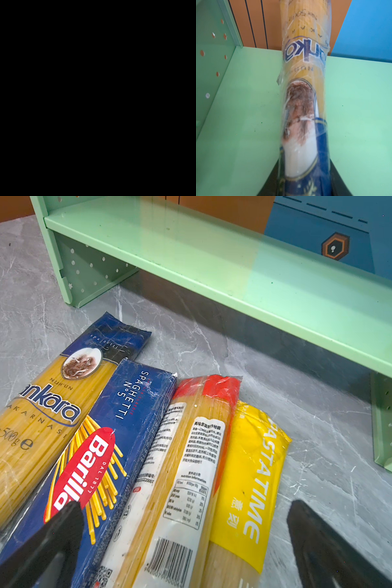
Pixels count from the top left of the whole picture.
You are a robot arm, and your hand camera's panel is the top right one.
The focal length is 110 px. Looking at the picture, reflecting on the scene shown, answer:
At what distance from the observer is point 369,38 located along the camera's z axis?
0.974ft

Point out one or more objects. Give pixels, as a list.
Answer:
- held Ankara packet (304,101)

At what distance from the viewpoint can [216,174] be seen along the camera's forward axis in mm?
107

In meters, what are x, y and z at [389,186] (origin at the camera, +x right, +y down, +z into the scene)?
(0.099, 0.086, 0.106)

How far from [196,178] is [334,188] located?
0.386ft

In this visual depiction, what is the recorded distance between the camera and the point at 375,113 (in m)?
0.15

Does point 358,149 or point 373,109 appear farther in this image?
point 373,109

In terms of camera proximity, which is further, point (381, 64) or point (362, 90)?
point (381, 64)

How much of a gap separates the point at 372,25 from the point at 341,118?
0.28m

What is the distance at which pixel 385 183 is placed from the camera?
0.11m

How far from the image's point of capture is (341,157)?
0.386 ft

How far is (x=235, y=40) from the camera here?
0.607 feet

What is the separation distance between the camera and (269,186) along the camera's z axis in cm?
6.2

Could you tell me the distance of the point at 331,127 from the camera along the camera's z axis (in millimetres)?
134

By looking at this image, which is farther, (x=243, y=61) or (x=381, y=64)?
(x=381, y=64)

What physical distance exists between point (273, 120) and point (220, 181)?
0.218 feet

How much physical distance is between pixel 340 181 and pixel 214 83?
161 millimetres

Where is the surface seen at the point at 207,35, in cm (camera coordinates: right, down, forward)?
(-9.4, -6.5, 13.0)
